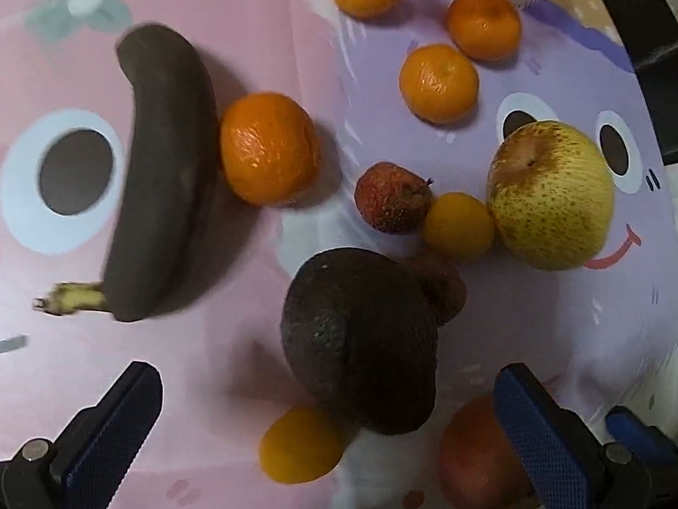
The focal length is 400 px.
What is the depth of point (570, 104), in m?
0.226
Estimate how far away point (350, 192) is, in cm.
18.1
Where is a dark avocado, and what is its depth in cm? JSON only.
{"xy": [359, 324], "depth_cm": 12.7}
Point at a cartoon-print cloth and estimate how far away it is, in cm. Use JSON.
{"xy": [22, 120], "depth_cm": 14.7}
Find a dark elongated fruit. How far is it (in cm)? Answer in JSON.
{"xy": [173, 155], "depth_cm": 12.3}
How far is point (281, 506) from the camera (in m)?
0.161
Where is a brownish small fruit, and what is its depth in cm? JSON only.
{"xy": [391, 197], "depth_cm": 16.0}
